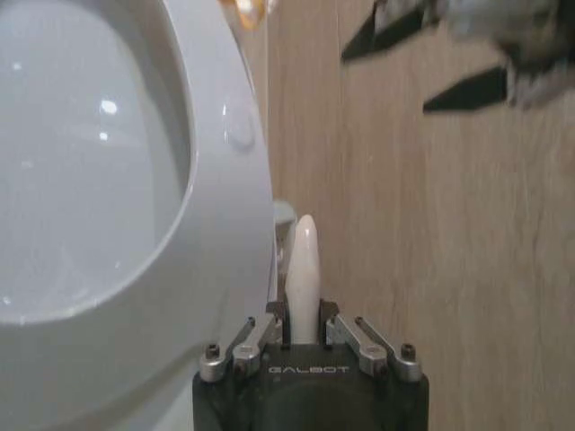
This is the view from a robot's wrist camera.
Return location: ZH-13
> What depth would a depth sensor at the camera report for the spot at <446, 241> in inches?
roughly 16.5 inches
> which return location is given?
The return location is ZH-13.
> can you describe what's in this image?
A robot gripper holds a slim white rounded-tip object beside a glossy white toilet-like fixture, with a tan wood-grain surface on the right and another blurry gripper at the top right.
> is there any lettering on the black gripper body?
Yes, there is.
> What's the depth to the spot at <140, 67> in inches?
roughly 11.1 inches
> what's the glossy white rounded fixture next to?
It's next to the tan wood-look surface.
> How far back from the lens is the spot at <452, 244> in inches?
roughly 16.2 inches
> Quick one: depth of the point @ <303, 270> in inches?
roughly 7.0 inches
